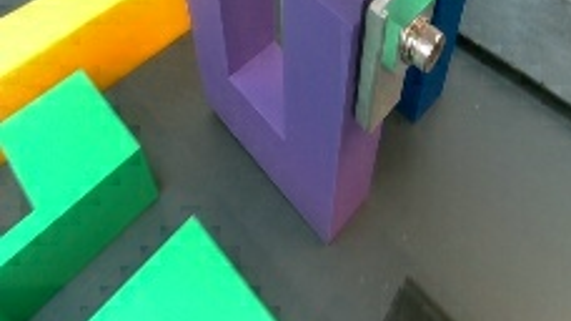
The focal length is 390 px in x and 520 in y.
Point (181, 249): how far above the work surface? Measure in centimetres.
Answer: 3.0 centimetres
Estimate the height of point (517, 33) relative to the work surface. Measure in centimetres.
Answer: 1.9 centimetres
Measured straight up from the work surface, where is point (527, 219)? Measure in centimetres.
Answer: 0.0 centimetres
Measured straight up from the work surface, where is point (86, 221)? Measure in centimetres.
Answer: 1.8 centimetres
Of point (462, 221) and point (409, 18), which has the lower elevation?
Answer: point (462, 221)
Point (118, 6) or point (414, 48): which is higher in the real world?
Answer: point (414, 48)
